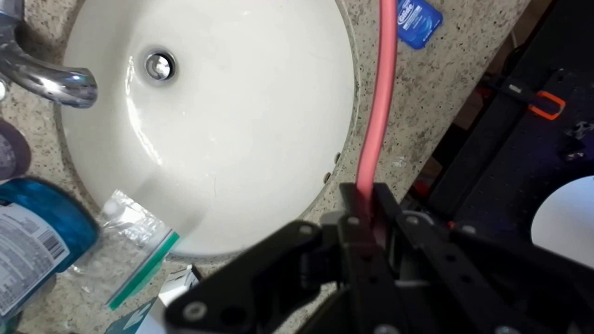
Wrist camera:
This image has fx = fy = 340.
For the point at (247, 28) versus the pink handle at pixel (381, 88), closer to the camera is the pink handle at pixel (381, 88).
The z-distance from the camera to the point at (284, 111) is 439 mm.
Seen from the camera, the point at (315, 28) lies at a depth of 370 mm.
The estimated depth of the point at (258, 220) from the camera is 499 mm.
